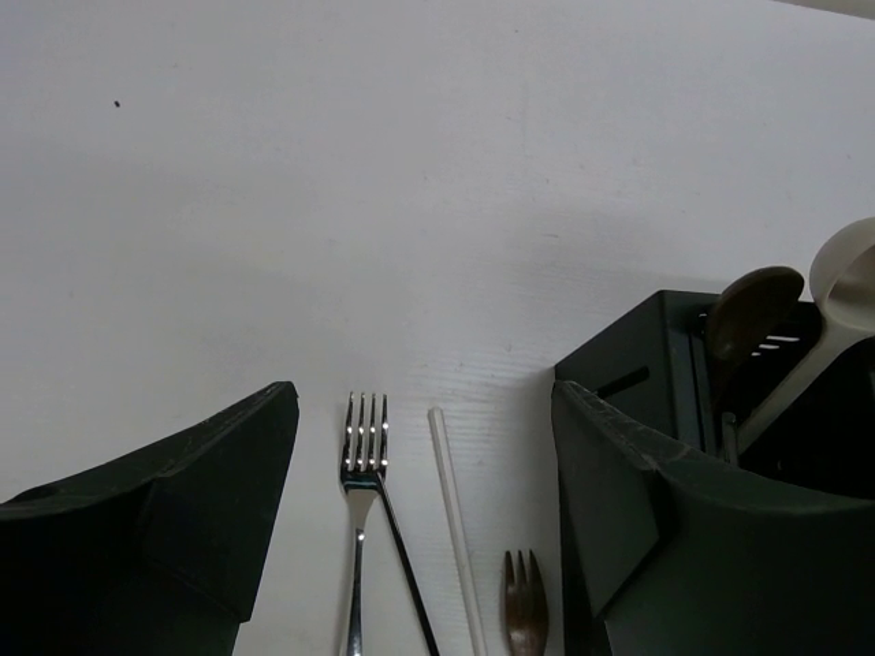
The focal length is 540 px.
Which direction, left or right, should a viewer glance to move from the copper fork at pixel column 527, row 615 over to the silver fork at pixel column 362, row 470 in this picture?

Left.

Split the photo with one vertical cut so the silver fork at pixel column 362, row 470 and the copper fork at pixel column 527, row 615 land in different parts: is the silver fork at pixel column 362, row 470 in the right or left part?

Left.

